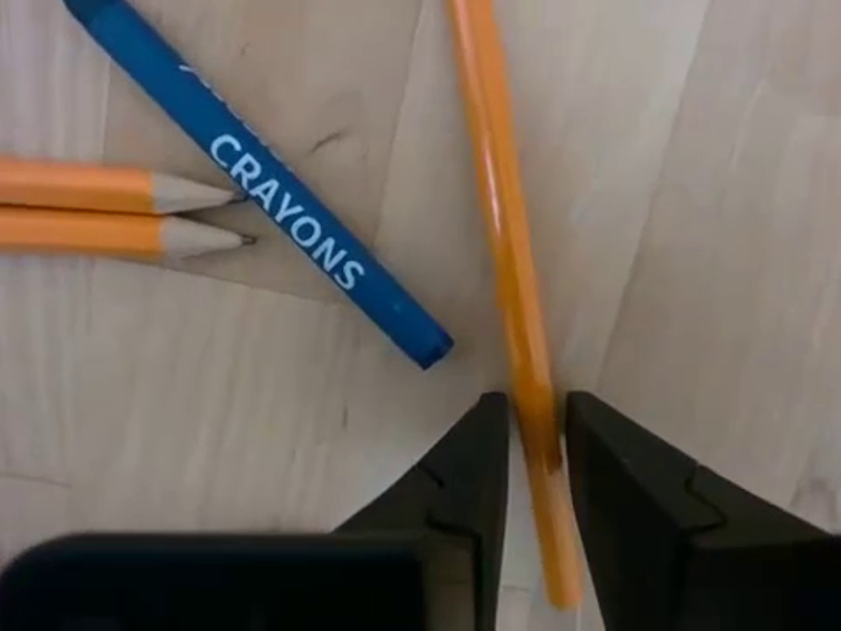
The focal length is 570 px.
- blue crayon (x, y): [265, 184]
- fingertips → the orange pencil at [507, 263] (cm): 3.2
